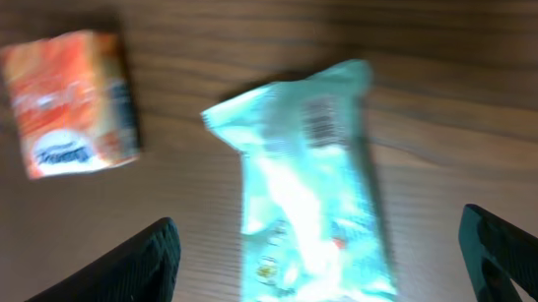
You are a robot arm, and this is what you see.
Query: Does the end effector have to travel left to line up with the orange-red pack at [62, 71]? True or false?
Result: true
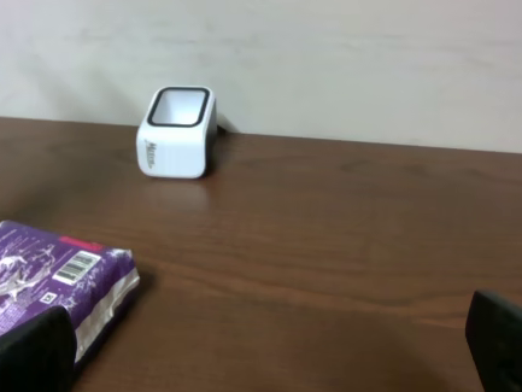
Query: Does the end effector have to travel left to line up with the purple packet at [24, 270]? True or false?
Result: true
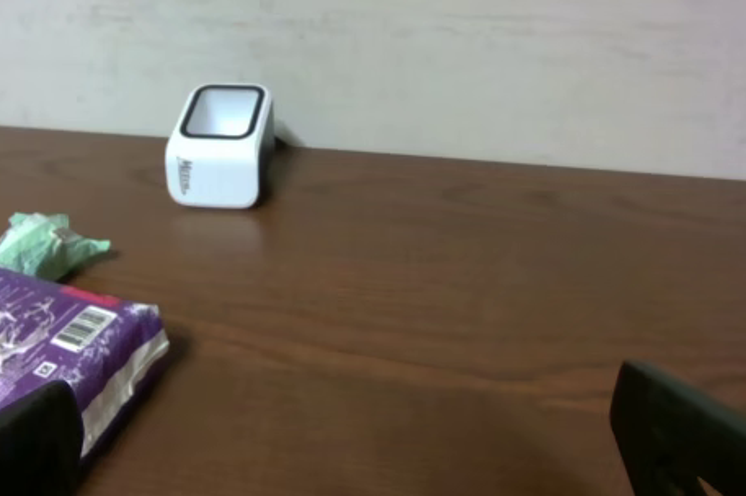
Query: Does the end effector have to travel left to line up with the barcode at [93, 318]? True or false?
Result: true
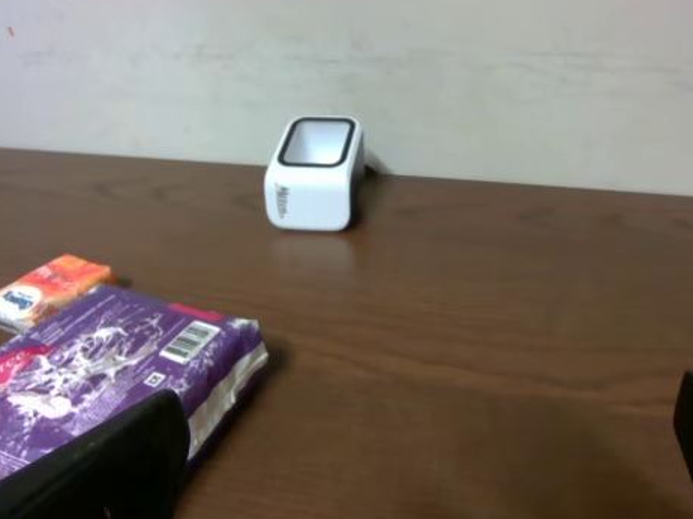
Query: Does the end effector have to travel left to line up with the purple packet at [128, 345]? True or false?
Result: true
